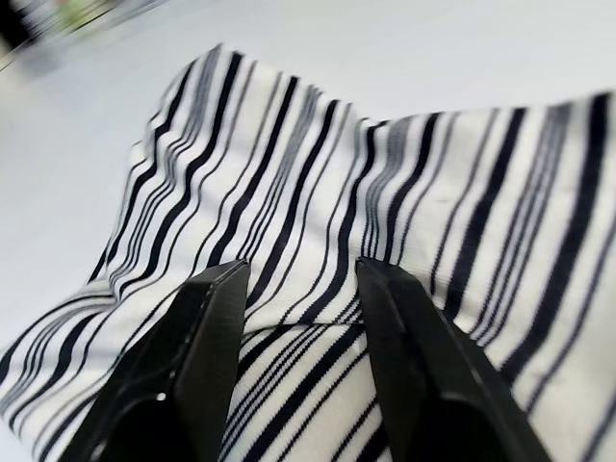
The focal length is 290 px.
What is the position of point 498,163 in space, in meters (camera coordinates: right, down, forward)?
(0.058, -0.026, 0.088)

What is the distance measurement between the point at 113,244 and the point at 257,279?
0.090m

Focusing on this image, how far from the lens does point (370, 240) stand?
100mm

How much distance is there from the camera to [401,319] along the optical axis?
63 mm

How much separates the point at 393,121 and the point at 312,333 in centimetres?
8.3

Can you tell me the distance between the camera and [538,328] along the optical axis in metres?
0.075

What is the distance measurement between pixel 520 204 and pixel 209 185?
0.119 metres

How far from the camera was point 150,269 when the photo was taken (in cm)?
12.4

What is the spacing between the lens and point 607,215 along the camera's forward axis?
75 millimetres

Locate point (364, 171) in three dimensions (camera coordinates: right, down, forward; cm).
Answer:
(2.3, -3.0, 11.4)

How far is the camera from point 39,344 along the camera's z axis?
0.116m

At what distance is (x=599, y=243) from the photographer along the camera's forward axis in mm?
74

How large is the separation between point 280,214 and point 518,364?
0.090m

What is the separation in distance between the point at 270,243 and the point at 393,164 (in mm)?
55

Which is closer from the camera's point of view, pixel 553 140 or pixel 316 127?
pixel 553 140

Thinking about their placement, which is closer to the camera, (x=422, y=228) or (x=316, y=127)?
(x=422, y=228)

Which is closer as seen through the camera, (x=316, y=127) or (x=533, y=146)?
(x=533, y=146)

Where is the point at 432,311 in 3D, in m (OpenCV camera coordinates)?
(0.028, 0.014, 0.063)

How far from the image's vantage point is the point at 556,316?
2.89 inches

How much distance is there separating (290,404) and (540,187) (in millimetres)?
98

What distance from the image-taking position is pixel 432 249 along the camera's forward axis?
0.287ft
